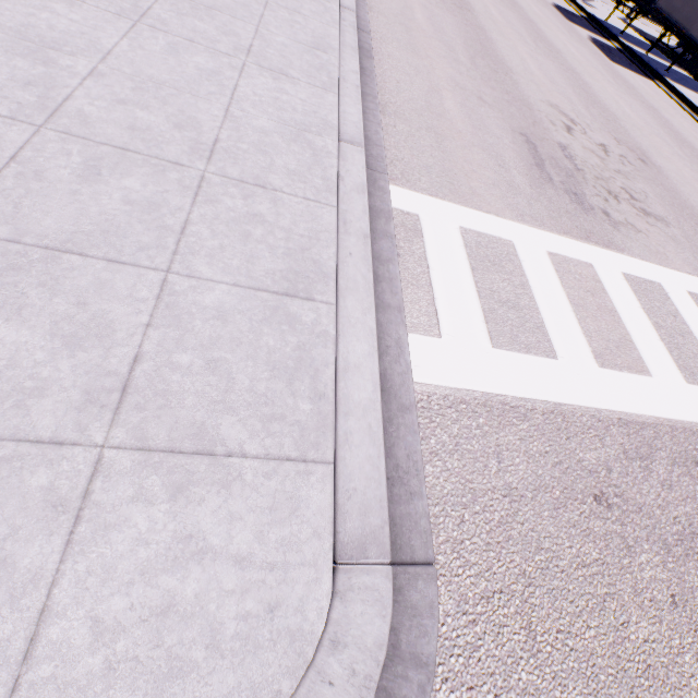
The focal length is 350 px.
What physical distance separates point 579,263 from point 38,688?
632cm

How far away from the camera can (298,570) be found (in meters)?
1.80

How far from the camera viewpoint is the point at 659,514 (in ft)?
10.1

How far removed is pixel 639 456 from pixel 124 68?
21.2 ft

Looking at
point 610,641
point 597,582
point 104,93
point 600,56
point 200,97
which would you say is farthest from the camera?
point 600,56

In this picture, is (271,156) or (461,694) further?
(271,156)

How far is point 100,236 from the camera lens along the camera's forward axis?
2473 millimetres

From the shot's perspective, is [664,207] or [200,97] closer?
[200,97]

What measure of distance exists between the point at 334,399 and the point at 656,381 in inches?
160

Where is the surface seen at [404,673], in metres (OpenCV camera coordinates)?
(0.30, 1.74, 1.87)

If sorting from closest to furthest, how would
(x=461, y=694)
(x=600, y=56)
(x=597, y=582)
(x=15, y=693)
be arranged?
(x=15, y=693)
(x=461, y=694)
(x=597, y=582)
(x=600, y=56)

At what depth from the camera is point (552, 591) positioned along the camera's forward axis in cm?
242

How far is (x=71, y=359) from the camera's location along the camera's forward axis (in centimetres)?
199

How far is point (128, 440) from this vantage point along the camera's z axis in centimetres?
187

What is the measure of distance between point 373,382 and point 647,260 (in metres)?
6.01

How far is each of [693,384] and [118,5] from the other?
8373mm

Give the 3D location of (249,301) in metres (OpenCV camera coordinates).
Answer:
(-0.74, -0.35, 2.57)

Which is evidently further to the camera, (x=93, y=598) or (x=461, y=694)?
(x=461, y=694)

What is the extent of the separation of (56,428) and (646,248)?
8.14 metres

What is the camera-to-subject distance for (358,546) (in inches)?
75.7

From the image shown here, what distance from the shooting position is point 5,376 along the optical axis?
185 cm

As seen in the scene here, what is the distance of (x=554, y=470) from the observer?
2.96 m

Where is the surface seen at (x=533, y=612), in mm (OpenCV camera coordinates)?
(1225, 1745, 2312)
